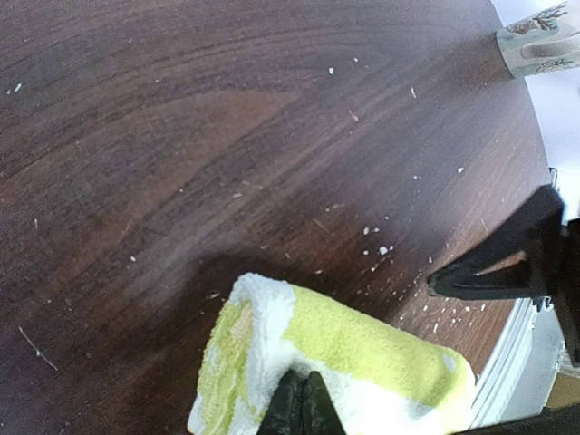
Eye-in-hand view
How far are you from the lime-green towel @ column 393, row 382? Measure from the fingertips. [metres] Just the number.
0.034

